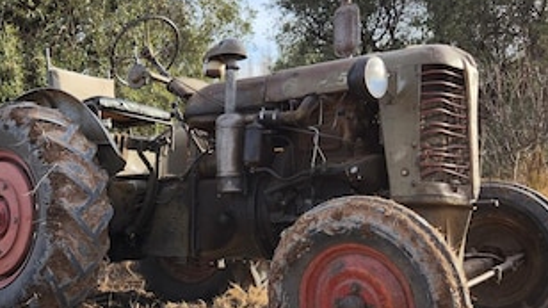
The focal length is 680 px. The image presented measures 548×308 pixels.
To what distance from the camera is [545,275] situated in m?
3.94

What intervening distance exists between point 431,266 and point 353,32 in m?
1.61

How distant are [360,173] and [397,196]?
0.26m

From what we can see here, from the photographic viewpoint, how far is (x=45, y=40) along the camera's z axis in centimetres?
923

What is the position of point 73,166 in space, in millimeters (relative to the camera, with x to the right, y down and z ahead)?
(-1092, 68, 3646)

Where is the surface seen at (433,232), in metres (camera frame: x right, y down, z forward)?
(0.61, 0.31, 2.66)

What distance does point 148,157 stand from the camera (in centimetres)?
458

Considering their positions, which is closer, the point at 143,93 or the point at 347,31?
the point at 347,31

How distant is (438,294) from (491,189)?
1857 millimetres

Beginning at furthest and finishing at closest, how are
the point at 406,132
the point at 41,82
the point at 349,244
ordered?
the point at 41,82 → the point at 406,132 → the point at 349,244

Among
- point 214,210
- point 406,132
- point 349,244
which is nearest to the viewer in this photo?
point 349,244

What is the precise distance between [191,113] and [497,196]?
6.27ft

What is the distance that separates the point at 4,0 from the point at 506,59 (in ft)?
32.4

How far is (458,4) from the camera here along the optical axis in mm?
15597

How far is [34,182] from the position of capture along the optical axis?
12.0ft

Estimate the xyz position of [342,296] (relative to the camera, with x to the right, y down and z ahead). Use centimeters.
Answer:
(28, 58, 276)

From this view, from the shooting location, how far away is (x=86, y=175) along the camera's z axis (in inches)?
143

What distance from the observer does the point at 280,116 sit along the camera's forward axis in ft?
11.9

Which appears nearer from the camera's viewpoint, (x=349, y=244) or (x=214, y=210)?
(x=349, y=244)

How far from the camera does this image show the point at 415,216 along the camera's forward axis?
2743mm

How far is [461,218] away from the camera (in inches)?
136

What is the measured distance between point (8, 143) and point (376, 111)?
2.10 m

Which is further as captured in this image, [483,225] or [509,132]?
[509,132]
